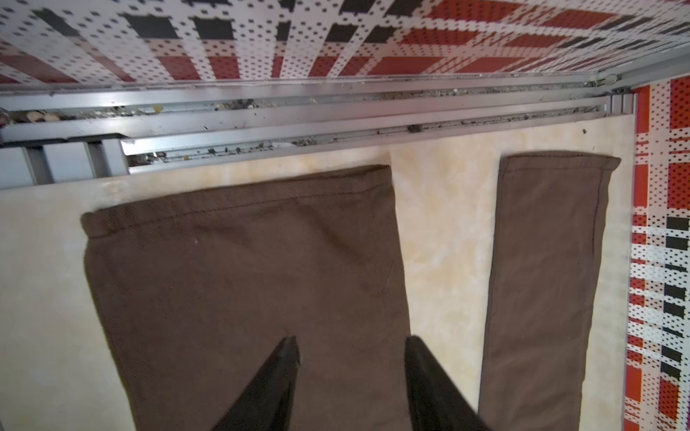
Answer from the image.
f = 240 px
Pixel x=354, y=158 is how far from the camera, in centimeters? Return JSON.
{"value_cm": 21.3}

Say how far pixel x=59, y=199 is from pixel x=513, y=113. [centimeters] Return JSON.
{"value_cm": 41.9}

quick q: pixel x=513, y=113 under 12 cm from the cam? Return JSON.
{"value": false}

If I'm looking through this camera, how far away is pixel x=244, y=45, in centimeters? Return JSON.
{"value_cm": 16.5}

From where the camera stands, is pixel x=163, y=178 or pixel x=527, y=88 closer? Return JSON.
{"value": "pixel x=163, y=178"}

